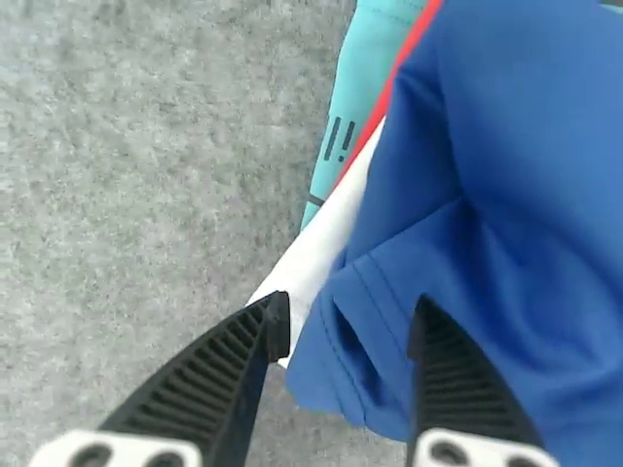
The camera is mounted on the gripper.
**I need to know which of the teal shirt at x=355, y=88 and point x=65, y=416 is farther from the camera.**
Point x=65, y=416, I'd say.

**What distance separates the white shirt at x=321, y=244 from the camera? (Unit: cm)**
Approximately 16.5 cm.

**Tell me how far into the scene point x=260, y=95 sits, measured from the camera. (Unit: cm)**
Close to 20.6 cm.

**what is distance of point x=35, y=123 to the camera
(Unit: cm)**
20.0 cm or so.

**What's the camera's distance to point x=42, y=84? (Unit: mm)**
Maybe 198 mm.

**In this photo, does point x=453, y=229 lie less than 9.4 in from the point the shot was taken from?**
yes

